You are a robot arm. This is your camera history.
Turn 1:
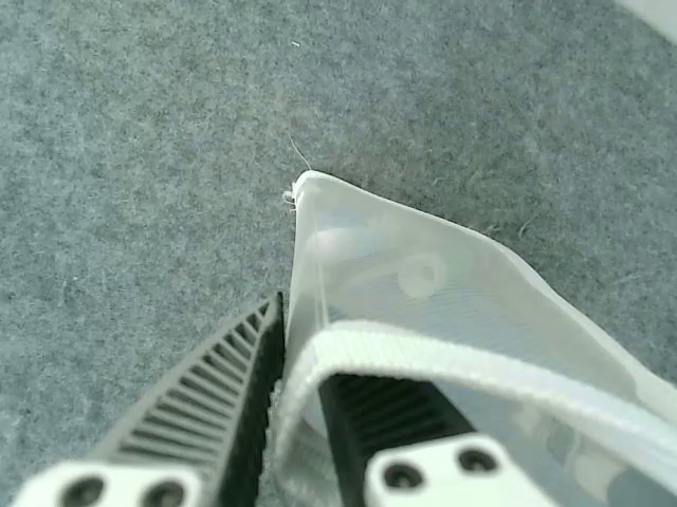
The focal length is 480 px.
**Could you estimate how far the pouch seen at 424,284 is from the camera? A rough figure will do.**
281 mm

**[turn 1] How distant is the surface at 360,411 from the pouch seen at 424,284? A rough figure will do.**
193 mm

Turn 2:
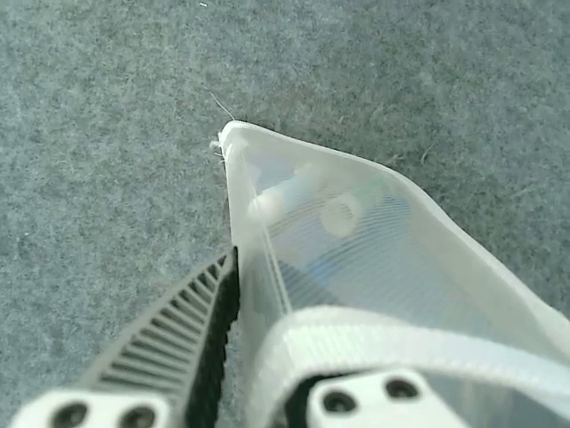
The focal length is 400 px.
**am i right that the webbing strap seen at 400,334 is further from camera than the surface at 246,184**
No

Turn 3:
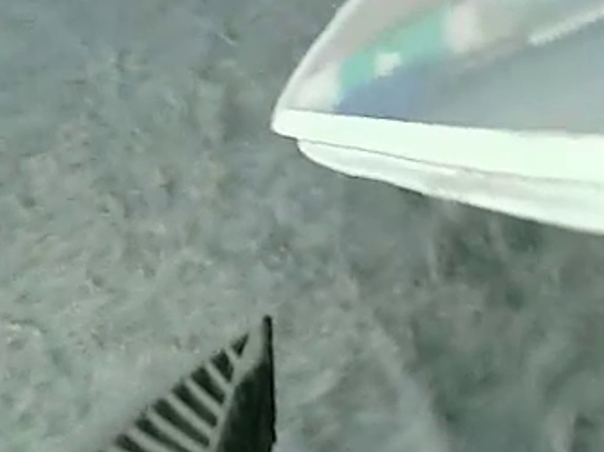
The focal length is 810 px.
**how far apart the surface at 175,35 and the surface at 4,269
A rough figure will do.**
112 mm

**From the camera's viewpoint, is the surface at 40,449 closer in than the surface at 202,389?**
No

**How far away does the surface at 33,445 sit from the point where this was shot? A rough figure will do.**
307 mm

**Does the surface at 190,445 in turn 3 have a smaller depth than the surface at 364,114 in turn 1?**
Yes

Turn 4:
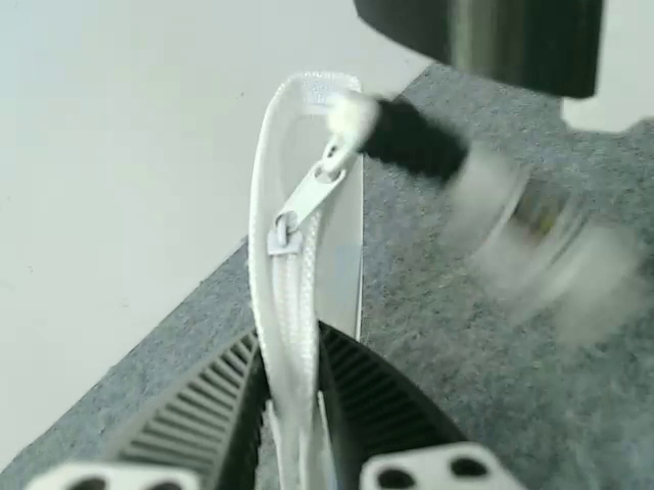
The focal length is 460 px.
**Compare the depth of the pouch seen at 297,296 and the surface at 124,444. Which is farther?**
The pouch seen at 297,296

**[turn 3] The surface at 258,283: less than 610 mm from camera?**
Yes

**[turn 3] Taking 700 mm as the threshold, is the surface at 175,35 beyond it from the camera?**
No

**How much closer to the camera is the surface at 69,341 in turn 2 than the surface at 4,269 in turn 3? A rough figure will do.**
71 mm

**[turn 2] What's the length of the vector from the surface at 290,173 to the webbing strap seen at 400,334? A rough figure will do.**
169 mm

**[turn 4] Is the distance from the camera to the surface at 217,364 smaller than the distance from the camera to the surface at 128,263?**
Yes

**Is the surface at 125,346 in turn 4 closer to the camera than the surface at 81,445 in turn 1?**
No

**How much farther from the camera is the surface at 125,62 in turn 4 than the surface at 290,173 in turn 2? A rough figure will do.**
164 mm

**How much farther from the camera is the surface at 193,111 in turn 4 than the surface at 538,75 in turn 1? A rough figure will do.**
151 mm

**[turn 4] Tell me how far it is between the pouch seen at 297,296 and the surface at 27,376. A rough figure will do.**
527 mm

